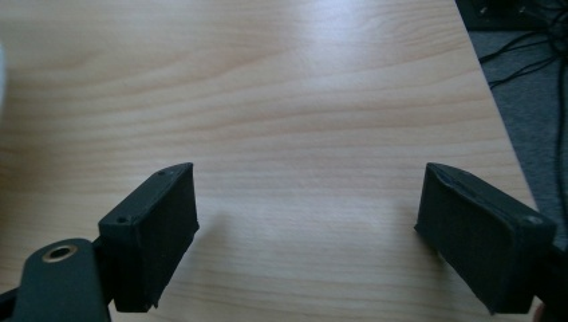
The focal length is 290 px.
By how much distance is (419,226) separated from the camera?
0.105m

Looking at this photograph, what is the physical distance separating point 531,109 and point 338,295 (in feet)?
3.846

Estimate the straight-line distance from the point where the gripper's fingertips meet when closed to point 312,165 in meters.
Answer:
0.012

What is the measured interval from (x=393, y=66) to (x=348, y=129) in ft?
0.151

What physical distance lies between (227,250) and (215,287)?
1.3cm

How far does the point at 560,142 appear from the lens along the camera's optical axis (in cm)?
87.2

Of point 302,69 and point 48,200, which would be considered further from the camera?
point 302,69

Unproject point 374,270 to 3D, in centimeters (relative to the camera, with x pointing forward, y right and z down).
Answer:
(10.1, 3.2, 3.8)

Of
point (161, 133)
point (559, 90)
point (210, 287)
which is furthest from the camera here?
point (559, 90)

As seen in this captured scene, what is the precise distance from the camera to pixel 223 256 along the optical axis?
10.6 cm

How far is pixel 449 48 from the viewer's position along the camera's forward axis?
150 millimetres

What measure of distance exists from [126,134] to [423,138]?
5.25 inches

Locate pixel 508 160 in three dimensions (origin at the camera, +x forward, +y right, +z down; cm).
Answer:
(11.8, 9.2, -0.1)

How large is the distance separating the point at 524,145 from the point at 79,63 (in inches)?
43.64

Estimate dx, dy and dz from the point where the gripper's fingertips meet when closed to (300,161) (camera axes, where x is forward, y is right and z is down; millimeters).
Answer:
(10, -1, -8)

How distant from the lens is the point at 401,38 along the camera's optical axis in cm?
15.6

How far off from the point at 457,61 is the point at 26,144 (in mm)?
213

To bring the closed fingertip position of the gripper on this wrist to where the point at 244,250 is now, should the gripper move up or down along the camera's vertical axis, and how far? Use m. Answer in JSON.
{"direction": "down", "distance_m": 0.024}

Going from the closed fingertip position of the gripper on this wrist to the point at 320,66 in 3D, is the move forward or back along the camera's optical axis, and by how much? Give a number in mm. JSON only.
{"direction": "forward", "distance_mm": 36}

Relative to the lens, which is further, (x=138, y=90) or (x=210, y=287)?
(x=138, y=90)

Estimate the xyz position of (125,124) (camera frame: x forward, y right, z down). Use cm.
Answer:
(13.7, -7.4, -1.8)

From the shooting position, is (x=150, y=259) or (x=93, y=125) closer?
(x=150, y=259)

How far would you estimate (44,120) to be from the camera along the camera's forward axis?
0.141 metres

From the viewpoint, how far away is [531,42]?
1082 millimetres

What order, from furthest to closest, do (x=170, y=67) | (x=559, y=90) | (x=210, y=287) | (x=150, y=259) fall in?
(x=559, y=90)
(x=170, y=67)
(x=210, y=287)
(x=150, y=259)

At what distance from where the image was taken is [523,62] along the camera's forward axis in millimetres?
1036

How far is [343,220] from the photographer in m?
0.110
